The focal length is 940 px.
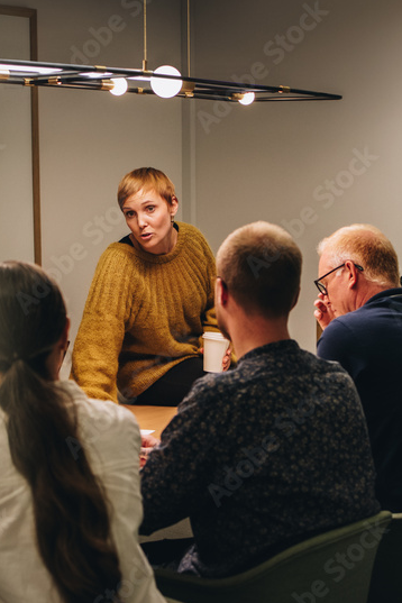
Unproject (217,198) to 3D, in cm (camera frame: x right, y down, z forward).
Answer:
(10, -64, 584)

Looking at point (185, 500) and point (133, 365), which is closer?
point (185, 500)

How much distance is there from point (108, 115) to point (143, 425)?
3.09 m

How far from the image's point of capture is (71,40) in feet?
16.9

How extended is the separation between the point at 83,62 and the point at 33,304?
4024 millimetres

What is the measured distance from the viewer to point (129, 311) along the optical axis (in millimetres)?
2988

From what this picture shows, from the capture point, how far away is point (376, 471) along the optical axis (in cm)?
229

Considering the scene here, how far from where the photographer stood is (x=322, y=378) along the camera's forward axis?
1.82 m

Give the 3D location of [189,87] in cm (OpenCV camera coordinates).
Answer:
(-4, -73, 319)

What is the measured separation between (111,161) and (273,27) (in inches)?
49.0

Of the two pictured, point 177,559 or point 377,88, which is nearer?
point 177,559

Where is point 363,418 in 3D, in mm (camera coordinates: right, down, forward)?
(316, 227, 1863)

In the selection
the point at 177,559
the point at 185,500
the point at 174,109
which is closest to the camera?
the point at 185,500

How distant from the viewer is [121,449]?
1.49m

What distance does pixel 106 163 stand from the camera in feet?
17.8

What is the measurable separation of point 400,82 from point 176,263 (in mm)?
2464

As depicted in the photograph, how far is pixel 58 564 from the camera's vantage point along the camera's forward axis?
1.36 m

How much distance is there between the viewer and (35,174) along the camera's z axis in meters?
5.04

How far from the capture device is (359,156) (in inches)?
206

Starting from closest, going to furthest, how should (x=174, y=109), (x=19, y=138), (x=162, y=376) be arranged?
(x=162, y=376), (x=19, y=138), (x=174, y=109)

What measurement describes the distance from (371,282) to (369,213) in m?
2.79

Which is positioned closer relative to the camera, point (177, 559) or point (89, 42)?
point (177, 559)

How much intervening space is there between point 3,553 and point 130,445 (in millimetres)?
261
